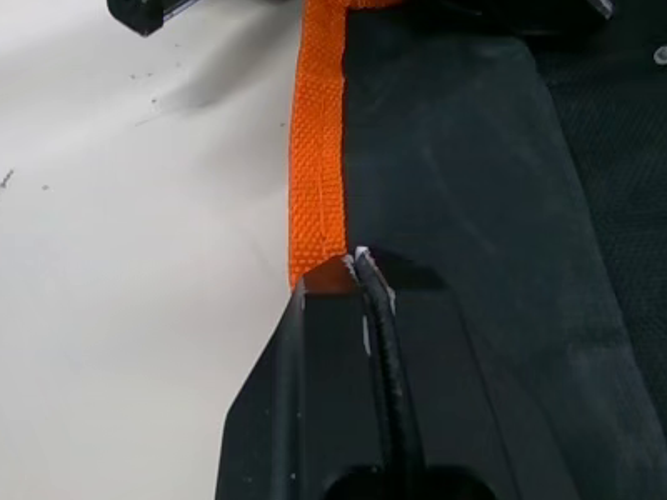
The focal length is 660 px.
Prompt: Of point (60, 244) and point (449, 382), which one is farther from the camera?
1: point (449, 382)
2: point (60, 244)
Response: 2

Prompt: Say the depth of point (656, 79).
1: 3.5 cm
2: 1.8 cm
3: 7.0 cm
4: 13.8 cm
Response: 4

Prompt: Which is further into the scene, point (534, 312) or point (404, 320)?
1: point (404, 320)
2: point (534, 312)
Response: 2

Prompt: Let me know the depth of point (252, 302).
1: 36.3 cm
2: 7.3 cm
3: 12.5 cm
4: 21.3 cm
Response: 3

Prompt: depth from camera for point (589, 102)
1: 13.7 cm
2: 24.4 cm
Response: 1

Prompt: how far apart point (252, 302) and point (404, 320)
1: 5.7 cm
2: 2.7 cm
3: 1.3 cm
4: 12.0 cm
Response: 1

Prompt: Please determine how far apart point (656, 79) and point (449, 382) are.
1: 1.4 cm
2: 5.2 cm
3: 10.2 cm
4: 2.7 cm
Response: 3

